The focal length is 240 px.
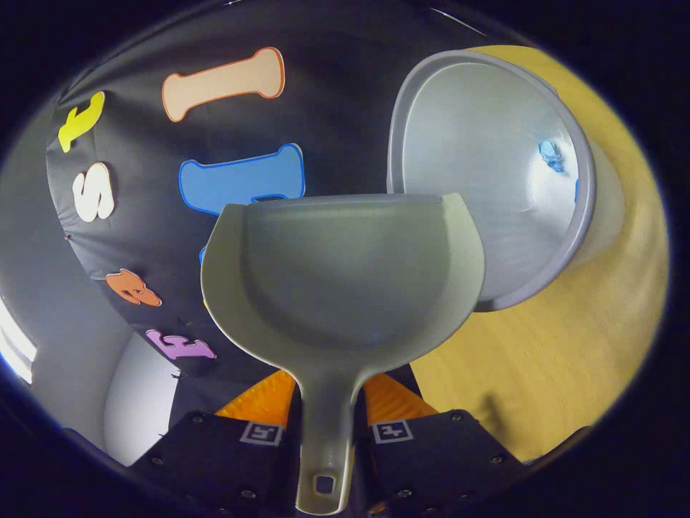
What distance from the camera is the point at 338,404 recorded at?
3.82 inches

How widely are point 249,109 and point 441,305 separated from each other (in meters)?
0.66

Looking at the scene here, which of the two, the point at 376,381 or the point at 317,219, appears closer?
the point at 376,381

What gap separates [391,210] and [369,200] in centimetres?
2.0

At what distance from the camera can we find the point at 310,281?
166 millimetres

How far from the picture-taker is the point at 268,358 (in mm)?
120

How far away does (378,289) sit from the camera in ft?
0.53

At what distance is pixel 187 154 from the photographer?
0.48 metres

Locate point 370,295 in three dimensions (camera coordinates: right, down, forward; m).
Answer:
(0.018, 0.029, 0.160)

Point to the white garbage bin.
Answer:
(491, 165)

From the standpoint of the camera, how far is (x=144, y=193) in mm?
499

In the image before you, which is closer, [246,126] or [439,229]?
[439,229]

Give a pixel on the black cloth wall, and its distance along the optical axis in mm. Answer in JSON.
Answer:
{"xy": [154, 216], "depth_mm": 545}

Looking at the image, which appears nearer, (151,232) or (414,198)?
(414,198)

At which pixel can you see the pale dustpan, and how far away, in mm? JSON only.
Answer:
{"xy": [341, 273], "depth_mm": 167}

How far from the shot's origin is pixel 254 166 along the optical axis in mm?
542

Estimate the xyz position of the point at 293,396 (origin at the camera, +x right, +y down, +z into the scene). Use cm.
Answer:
(-2.5, 8.0, 9.6)

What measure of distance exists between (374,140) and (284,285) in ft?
1.80

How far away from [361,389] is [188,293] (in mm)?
859

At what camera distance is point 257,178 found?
56.1 cm
